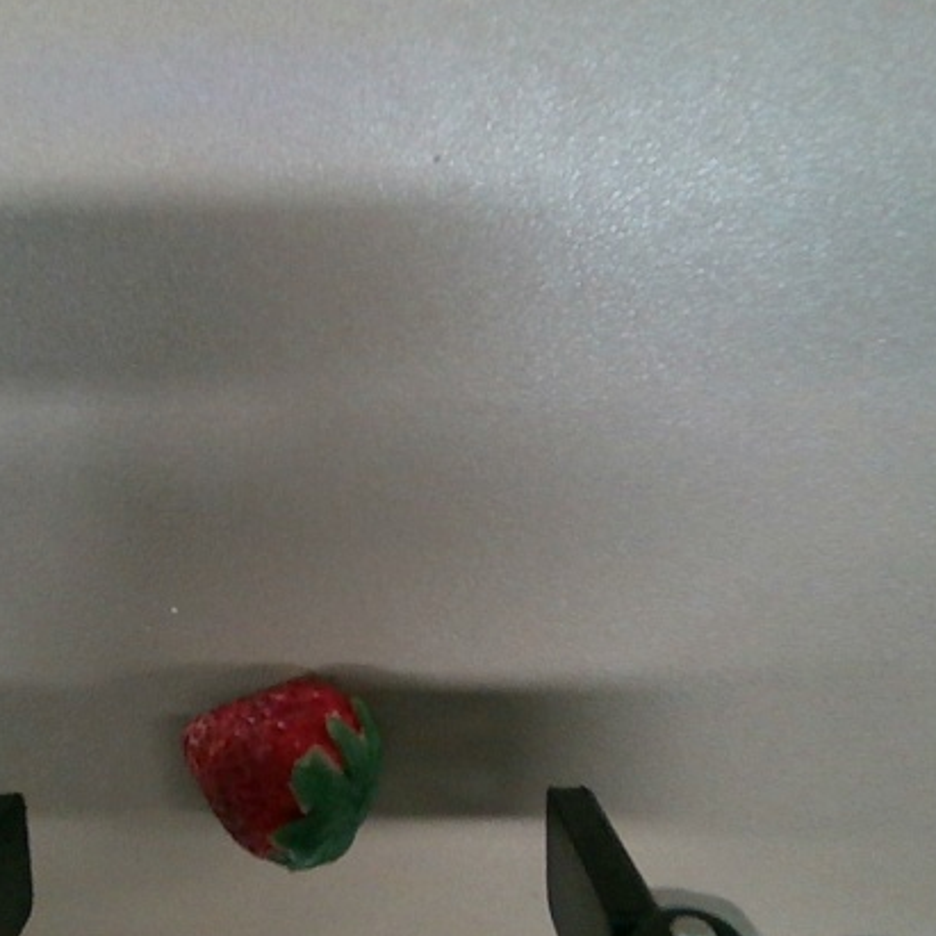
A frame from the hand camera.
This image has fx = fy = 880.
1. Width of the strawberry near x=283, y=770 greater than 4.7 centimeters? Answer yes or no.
no
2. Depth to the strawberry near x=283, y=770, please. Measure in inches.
Close to 5.9 inches.
